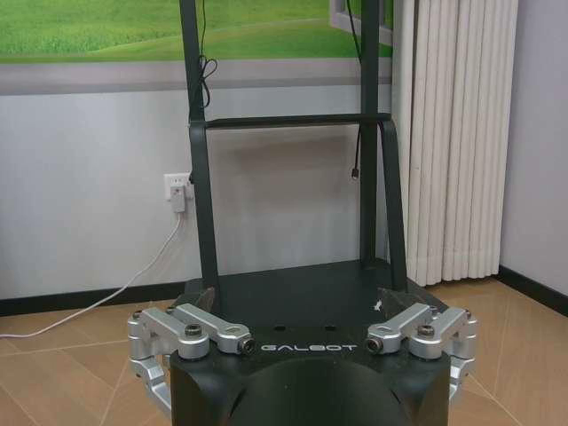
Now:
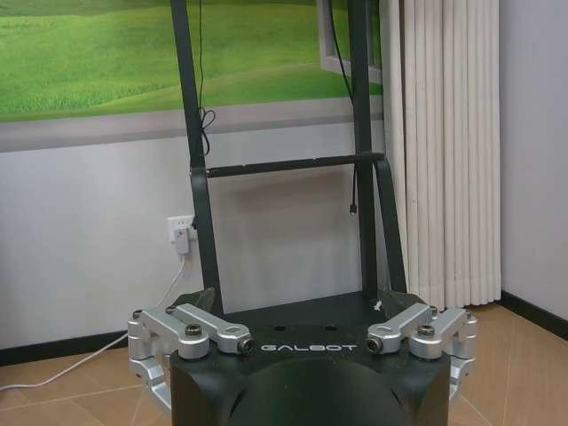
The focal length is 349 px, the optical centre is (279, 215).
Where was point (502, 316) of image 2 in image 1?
[499, 290]
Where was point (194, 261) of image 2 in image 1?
[190, 221]
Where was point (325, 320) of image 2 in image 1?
[320, 285]
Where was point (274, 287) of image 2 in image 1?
[270, 252]
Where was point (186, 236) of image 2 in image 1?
[183, 194]
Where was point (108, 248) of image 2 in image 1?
[102, 203]
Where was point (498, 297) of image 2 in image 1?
[496, 271]
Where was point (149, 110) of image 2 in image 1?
[148, 60]
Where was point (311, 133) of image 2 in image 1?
[316, 94]
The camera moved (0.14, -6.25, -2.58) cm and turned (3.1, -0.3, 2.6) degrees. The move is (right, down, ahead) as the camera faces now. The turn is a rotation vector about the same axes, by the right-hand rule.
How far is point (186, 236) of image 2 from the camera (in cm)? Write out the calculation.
Same point in image 1: (183, 194)
Lens distortion: small
Corrected for the turn = (183, 194) rotated by (-3.1, 0.3, -2.6) degrees = (185, 217)
Shift in y = 217 - 236 = -19 px
Pixels from centre = 217 - 215 = 2 px
Depth = (focal length · move down - pixels from centre · move ahead) / shift = (349 · (-6.25) - 2 · (-2.58)) / (-19) = (-2181.25 - (-5.16)) / (-19) = -2176.09 / (-19) = 114.5 cm
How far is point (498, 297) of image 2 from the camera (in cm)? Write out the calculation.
Same point in image 1: (496, 271)
Lens distortion: small
Corrected for the turn = (496, 271) rotated by (-3.1, 0.3, -2.6) degrees = (503, 281)
Shift in y = 281 - 297 = -16 px
Pixels from centre = 281 - 215 = 66 px
Depth = (focal length · move down - pixels from centre · move ahead) / shift = (349 · (-6.25) - 66 · (-2.58)) / (-16) = (-2181.25 - (-170.28)) / (-16) = -2010.97 / (-16) = 125.7 cm
